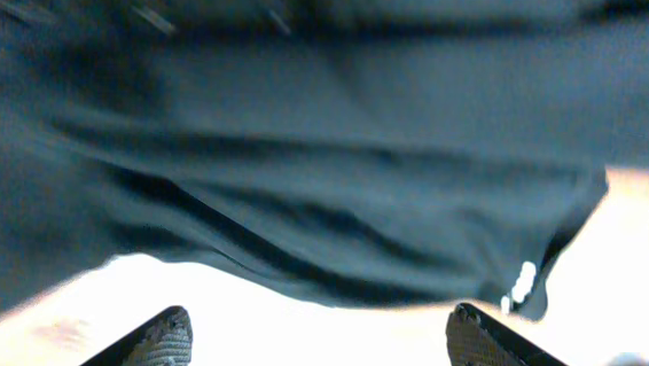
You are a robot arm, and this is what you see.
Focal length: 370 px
Question: How far is the spot at pixel <569, 79> to the spot at pixel <384, 308>? (in m) Round it.
Answer: 0.18 meters

Question: Compute the depth of the spot at pixel <479, 301> in camera coordinates. (in m) Round it.
Answer: 0.27 meters

Question: Between the spot at pixel <1, 311> and the spot at pixel <550, 98>, how far is it? (in m) Round it.
Answer: 0.31 meters

Question: How far back from the lens is the spot at pixel <644, 185>? (in m) Round it.
Answer: 0.30 meters

